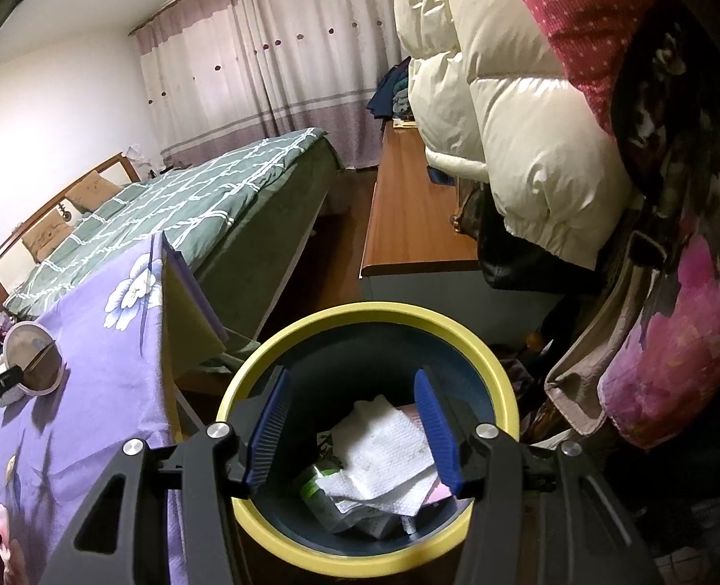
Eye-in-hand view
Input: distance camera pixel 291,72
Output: Around 211.7 cm.
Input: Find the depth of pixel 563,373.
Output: Roughly 20.7 cm.
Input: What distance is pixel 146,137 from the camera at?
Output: About 233.9 cm from the camera.
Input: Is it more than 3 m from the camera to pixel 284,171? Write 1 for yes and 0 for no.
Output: 0
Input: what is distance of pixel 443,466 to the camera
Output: Around 7.0 cm.
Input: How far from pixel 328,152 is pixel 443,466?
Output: Around 204.9 cm.
